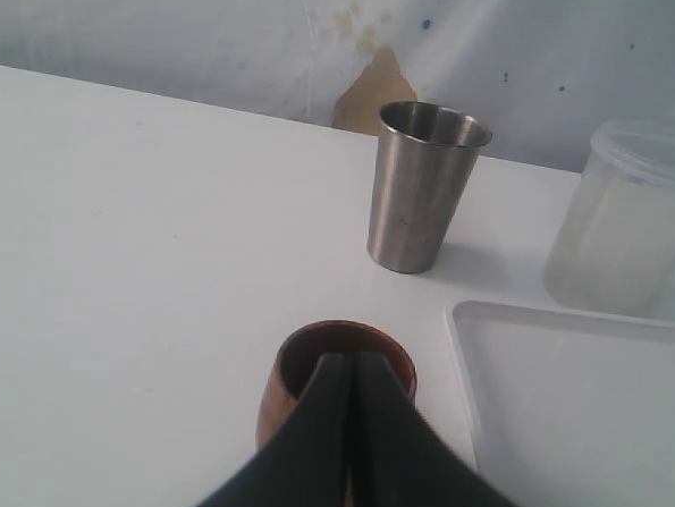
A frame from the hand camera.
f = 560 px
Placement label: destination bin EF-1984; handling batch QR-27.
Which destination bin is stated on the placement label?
EF-1984
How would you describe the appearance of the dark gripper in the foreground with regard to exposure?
The gripper appears very dark, with little surface detail visible.
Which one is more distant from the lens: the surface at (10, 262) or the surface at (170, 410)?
surface at (10, 262)
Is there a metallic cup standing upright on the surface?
Yes, there is.
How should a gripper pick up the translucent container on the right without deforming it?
It should close gently around the sides and use only enough force to prevent slipping.
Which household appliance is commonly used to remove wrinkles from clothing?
A clothes iron
